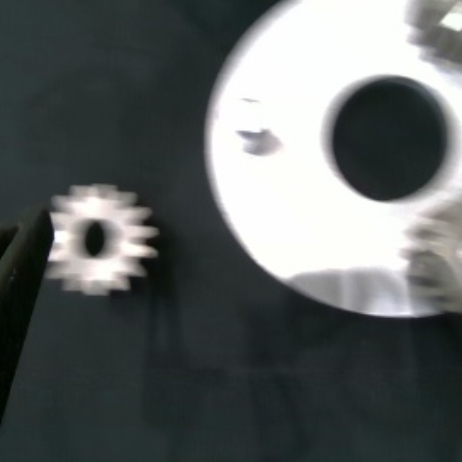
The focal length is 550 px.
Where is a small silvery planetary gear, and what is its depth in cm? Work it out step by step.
Pixel: (99, 272)
Endpoints: (100, 295), (106, 185)
Size in pixels = sqrt((106 - 100)**2 + (295 - 185)**2) = 110 px
True size ~ 4.2 cm
Depth = focal length * true size / size in pixels = 550 * 4.2 / 110 = 21.0 cm
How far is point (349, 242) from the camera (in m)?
0.213
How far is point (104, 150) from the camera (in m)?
0.234
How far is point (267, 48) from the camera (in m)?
0.219
